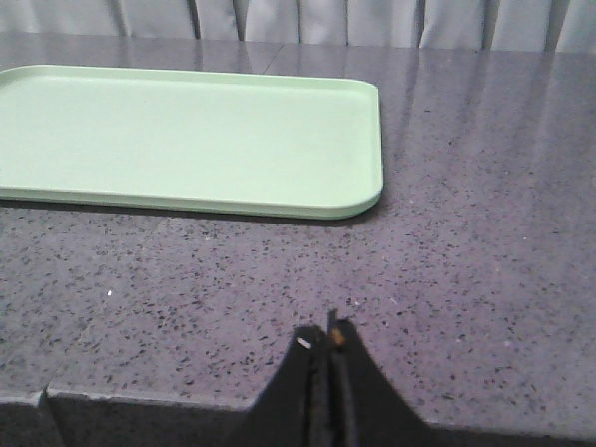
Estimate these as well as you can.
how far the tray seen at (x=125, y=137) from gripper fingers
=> 32.1 centimetres
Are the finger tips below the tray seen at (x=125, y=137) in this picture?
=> yes
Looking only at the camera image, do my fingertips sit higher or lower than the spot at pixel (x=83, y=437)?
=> higher
